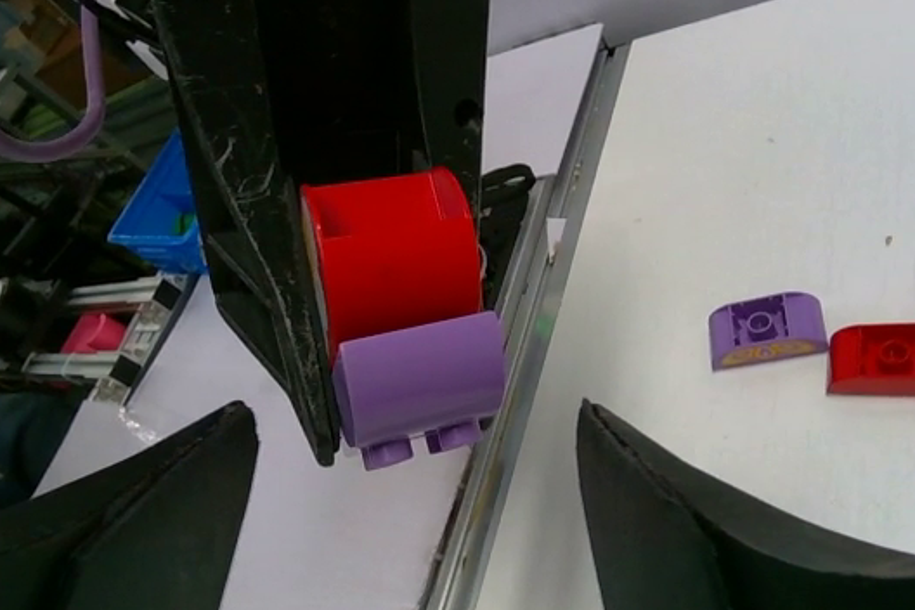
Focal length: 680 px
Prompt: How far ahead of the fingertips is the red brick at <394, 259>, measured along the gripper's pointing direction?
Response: 0.7 inches from the fingertips.

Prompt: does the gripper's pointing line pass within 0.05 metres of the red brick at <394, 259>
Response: yes

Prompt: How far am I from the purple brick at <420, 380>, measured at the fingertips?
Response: The gap is 0.7 inches.

